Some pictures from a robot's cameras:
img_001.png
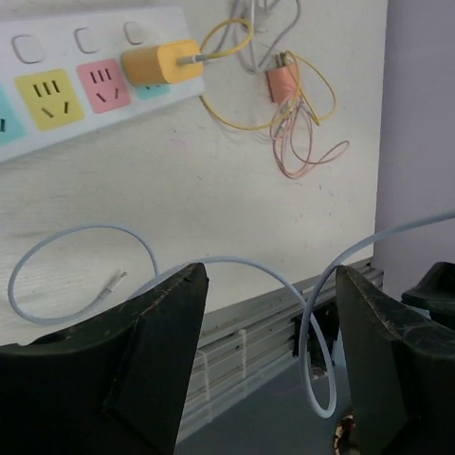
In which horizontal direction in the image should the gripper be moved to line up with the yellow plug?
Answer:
left
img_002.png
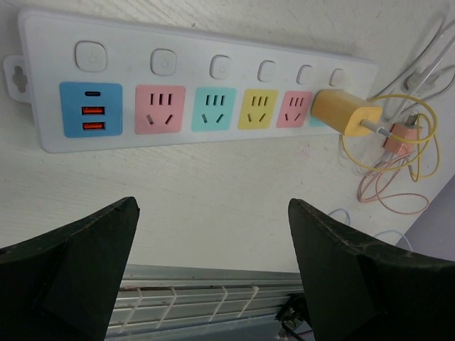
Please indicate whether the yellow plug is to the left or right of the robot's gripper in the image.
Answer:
right
